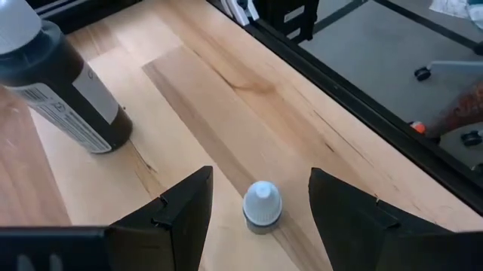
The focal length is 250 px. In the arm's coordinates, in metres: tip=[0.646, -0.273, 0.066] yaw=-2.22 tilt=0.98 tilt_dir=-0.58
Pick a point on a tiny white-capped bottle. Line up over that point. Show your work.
Tiny white-capped bottle: at (262, 205)
Where the gripper would land: (266, 180)
Offset right in the picture ≈ -0.002 m
Offset up in the picture ≈ -0.010 m
Picture right, in the arm's axes = (cos(yaw), sin(yaw)) = (cos(-2.22), sin(-2.22)) = (-0.605, -0.797)
Picture up, in the arm's axes = (-sin(yaw), cos(yaw)) = (0.797, -0.605)
Move = offset right × picture right + offset up × picture up = -0.002 × (-0.605, -0.797) + (-0.010) × (0.797, -0.605) = (-0.007, 0.008) m
Goal = tip + move = (0.646, -0.273) + (-0.007, 0.008) = (0.639, -0.265) m
Distance to move = √((-0.007)² + 0.008²) = 0.011 m
Lined up to begin with (within 0.02 m)? 0.011 < 0.02, so yes
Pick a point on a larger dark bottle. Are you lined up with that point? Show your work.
Larger dark bottle: at (56, 83)
Where the gripper would land: (266, 180)
Offset right in the picture ≈ -0.094 m
Offset up in the picture ≈ 0.038 m
Picture right, in the arm's axes = (cos(yaw), sin(yaw)) = (cos(-2.22), sin(-2.22)) = (-0.605, -0.797)
Picture up, in the arm's axes = (-sin(yaw), cos(yaw)) = (0.797, -0.605)
Move = offset right × picture right + offset up × picture up = -0.094 × (-0.605, -0.797) + 0.038 × (0.797, -0.605) = (0.087, 0.052) m
Goal = tip + move = (0.646, -0.273) + (0.087, 0.052) = (0.733, -0.221) m
Distance to move = √(0.087² + 0.052²) = 0.101 m
Lined up (within 0.02 m)? 0.101 ≥ 0.02, so no
